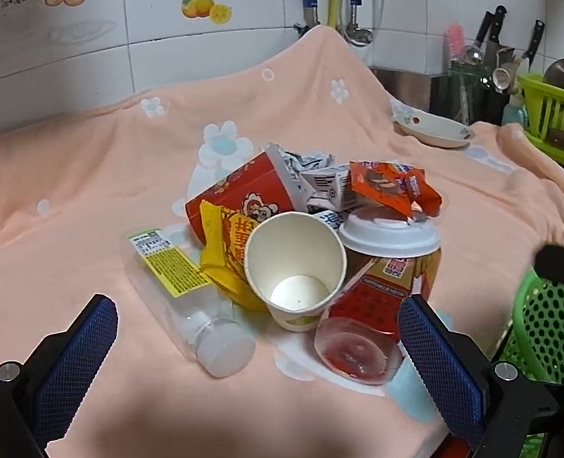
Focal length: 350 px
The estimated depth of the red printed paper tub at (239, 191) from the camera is 34.1 centimeters.
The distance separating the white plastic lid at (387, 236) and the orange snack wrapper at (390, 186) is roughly 6.9 centimeters.
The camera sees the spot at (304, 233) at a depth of 26.0 centimeters.
